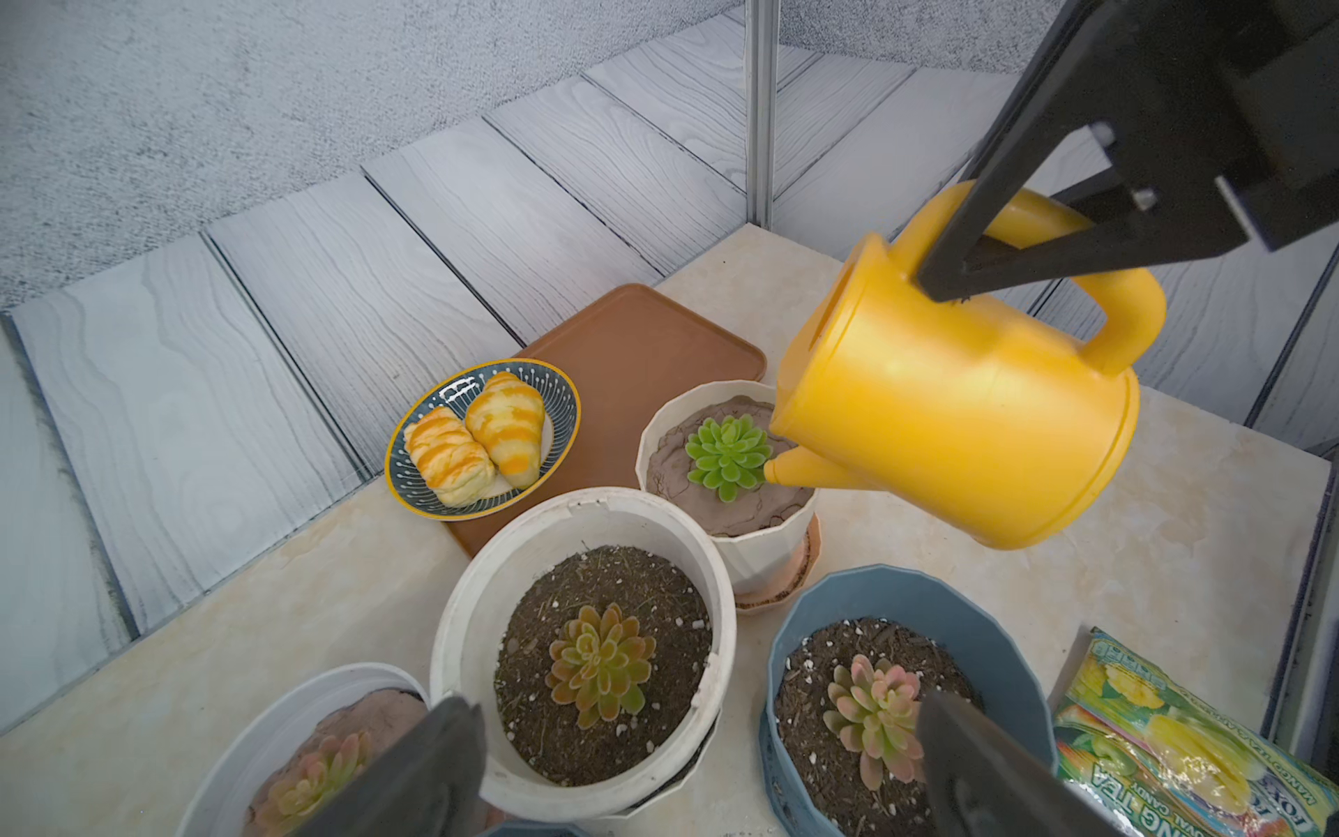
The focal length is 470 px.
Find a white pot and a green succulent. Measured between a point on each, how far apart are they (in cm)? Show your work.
White pot: pixel (463, 616), depth ≈ 26.8 cm
Green succulent: pixel (726, 449), depth ≈ 33.0 cm
Offset across the image ≈ 18.0 cm
Depth offset = 33.0 − 26.8 = 6.2 cm
Distance = √(offset across the image² + depth offset²) = √(18.0² + 6.2²) = 19.0 cm
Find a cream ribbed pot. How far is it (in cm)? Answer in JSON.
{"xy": [754, 559], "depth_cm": 32.0}
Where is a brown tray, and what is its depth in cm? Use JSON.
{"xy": [638, 341], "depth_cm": 59.8}
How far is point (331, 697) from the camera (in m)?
0.27
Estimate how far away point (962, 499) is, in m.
0.19
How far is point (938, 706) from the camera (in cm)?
8.7
